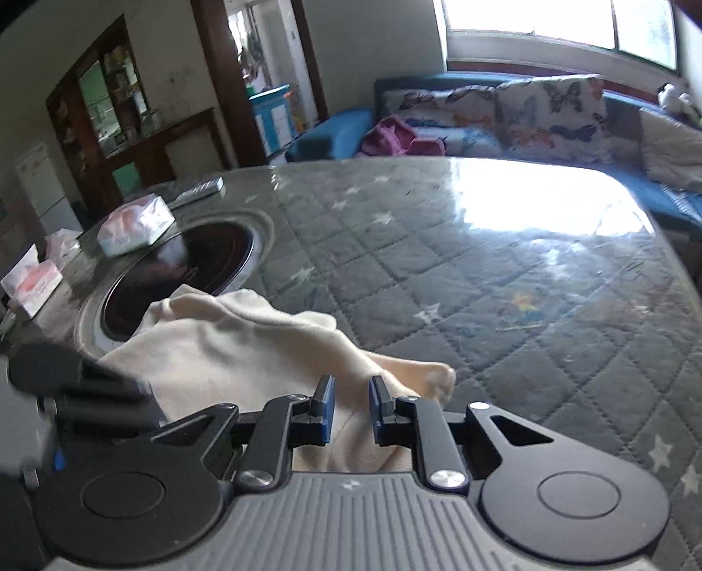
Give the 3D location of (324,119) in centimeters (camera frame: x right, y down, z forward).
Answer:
(-18.1, -123.1, 190.8)

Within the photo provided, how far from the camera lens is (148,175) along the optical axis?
2.454m

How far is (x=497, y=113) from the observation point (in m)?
1.345

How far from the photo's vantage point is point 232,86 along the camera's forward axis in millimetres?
1964

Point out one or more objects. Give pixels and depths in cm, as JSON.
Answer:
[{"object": "quilted tabletop", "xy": [483, 281], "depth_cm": 25.9}, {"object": "dark round inset", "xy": [184, 268], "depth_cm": 38.0}, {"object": "cream garment", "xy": [228, 347], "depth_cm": 22.6}]

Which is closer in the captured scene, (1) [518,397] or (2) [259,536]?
(2) [259,536]

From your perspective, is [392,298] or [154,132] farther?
[154,132]

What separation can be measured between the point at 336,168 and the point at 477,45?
7.191 ft

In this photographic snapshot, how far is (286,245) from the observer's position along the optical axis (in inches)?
14.13

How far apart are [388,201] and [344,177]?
12.5 cm

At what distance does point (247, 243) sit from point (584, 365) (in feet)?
1.237

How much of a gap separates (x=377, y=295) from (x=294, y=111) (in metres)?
4.180

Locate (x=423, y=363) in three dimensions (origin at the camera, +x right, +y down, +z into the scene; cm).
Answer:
(4.4, 3.5, 19.3)

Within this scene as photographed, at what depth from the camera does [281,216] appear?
1.371 ft

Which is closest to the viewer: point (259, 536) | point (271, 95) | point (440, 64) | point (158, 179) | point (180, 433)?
point (259, 536)

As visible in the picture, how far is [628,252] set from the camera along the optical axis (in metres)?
0.248

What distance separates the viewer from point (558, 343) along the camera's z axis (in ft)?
0.651

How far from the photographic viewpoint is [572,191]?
0.351 meters
